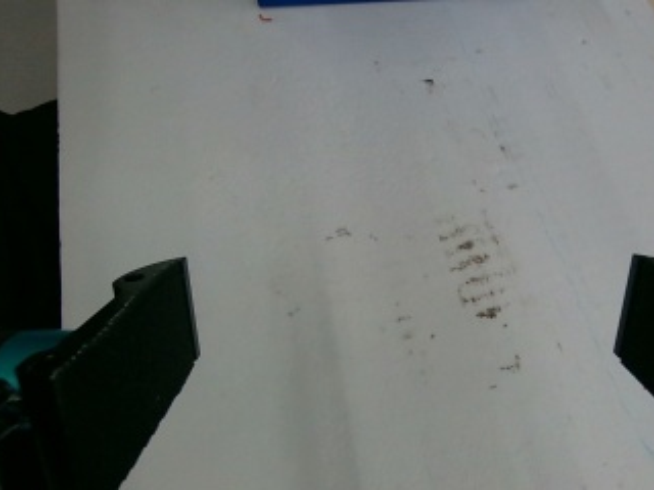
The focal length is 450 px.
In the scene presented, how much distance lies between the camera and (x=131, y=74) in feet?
1.028

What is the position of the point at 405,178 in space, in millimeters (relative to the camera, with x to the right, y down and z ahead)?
(54, -45, 298)

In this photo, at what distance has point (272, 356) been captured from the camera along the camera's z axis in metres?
0.248

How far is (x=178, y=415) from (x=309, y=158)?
0.172m

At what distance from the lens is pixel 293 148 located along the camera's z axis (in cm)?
30.0

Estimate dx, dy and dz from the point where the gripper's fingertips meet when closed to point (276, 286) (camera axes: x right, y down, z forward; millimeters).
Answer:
(-45, 18, 152)

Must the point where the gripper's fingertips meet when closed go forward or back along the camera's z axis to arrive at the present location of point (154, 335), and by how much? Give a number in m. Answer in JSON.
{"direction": "back", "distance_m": 0.028}

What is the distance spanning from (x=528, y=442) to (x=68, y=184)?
1.009 feet

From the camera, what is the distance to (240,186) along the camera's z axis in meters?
0.287

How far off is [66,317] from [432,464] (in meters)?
0.212

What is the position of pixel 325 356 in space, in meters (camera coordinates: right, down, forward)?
(0.000, 0.062, 0.250)

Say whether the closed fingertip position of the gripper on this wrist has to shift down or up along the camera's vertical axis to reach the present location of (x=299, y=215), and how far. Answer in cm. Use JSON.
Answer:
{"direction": "up", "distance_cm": 2.5}

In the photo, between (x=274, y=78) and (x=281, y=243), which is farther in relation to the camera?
(x=274, y=78)

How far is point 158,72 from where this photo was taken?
1.035 ft

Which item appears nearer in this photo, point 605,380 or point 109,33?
point 605,380

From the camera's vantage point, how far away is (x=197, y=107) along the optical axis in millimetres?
307

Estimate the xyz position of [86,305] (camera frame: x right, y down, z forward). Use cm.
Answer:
(-13.1, 3.3, 25.2)

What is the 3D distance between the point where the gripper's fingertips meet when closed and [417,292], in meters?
0.162

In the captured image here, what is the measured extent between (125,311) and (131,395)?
1.4 centimetres

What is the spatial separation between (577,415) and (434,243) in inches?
5.11

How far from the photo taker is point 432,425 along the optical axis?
0.785ft

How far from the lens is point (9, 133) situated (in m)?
0.375

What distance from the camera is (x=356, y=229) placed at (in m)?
0.281

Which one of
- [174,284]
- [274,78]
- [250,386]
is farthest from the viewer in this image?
[274,78]

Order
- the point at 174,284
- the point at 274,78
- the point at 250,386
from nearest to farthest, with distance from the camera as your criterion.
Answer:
the point at 174,284, the point at 250,386, the point at 274,78

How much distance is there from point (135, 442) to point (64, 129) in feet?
0.905

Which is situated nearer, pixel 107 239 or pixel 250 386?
pixel 250 386
